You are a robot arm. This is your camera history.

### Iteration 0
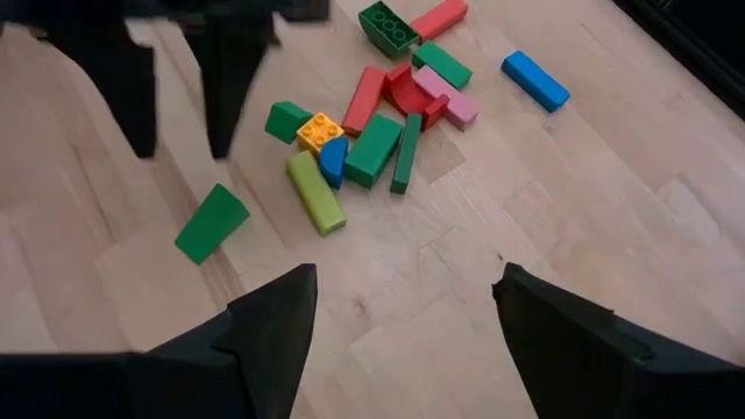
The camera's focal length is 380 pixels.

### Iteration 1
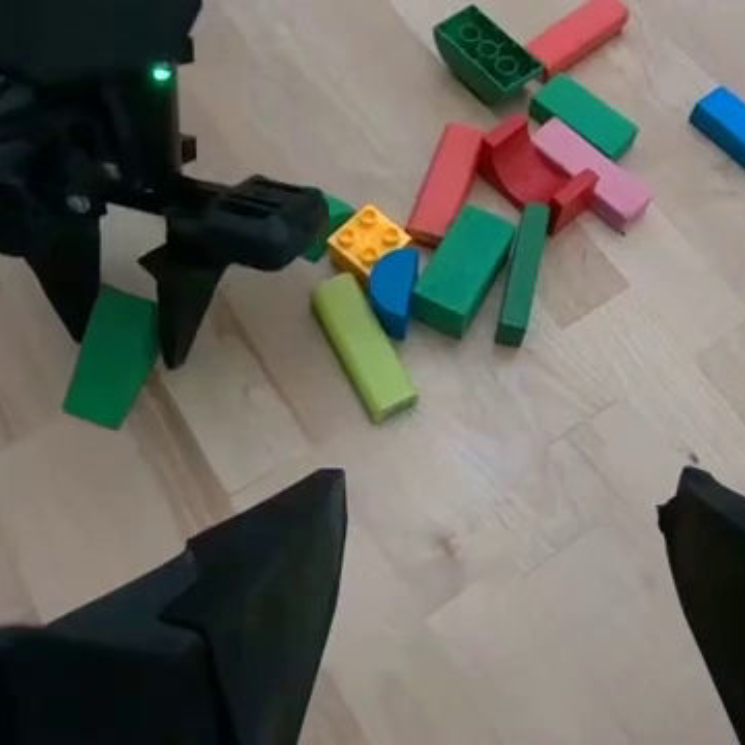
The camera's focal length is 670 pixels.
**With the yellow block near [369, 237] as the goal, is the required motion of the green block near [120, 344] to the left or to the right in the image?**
right

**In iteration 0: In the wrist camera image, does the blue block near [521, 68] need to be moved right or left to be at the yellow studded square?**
left

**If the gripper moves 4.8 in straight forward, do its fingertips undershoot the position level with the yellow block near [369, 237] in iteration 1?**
Yes.

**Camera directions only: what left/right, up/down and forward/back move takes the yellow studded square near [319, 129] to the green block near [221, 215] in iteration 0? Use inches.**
3.1 left, 3.1 down, 1.2 back

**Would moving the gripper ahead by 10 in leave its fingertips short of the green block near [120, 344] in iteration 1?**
No.

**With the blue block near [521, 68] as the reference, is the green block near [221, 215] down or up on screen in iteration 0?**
down

